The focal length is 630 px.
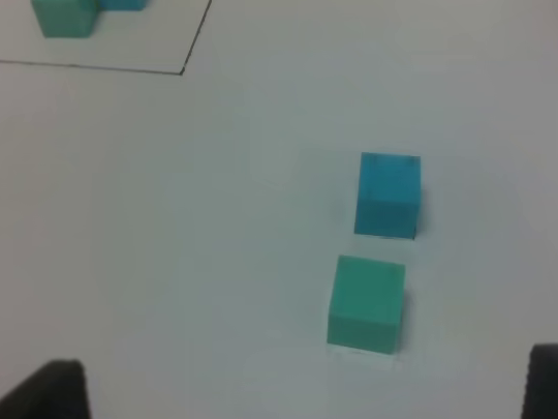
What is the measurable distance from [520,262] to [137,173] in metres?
0.278

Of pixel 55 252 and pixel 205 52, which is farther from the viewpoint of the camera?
pixel 205 52

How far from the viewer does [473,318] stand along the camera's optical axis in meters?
0.392

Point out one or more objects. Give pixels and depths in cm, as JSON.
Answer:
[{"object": "teal-green block", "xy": [366, 303], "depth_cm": 35.7}, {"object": "loose blue block", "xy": [389, 193], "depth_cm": 40.4}]

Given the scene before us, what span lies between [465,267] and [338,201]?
0.099 m

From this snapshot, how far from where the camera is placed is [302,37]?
0.576 meters

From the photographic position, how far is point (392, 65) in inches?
21.59

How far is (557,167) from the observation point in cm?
47.1

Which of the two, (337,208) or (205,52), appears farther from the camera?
(205,52)

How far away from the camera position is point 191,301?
0.403 metres

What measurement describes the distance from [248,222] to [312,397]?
134 millimetres

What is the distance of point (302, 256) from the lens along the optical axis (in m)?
0.424

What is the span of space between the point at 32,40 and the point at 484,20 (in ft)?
1.351

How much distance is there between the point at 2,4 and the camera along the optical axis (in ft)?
2.020

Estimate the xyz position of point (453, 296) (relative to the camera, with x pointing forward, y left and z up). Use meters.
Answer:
(0.403, -0.111, -0.056)

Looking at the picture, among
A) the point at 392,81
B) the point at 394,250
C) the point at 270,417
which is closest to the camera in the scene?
the point at 270,417

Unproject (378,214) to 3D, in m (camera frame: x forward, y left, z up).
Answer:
(0.414, -0.066, -0.003)

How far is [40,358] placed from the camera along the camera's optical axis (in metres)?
0.380
